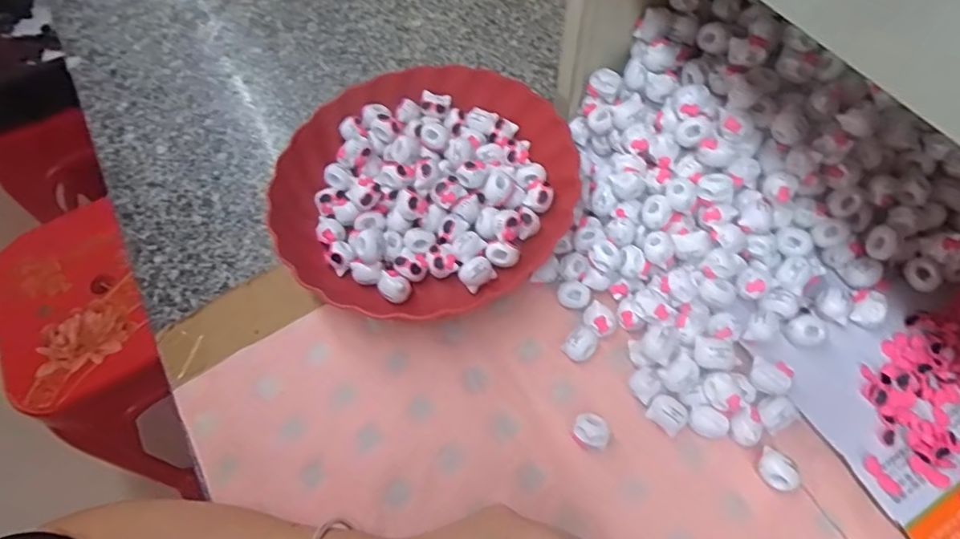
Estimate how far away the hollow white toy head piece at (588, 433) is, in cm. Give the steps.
Edges: (571, 432), (611, 432)
Physical size ≈ 2.7 cm
Size in the image = 611 - 571 = 40 px
Focal length ≈ 550 px
Distance = focal length * physical size / size in the image = 550 * 2.7 / 40 = 37.1 cm
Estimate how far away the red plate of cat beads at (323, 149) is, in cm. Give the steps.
Edges: (267, 192), (580, 192)
Physical size ≈ 26.5 cm
Size in the image = 580 - 267 = 313 px
Distance = focal length * physical size / size in the image = 550 * 26.5 / 313 = 46.6 cm
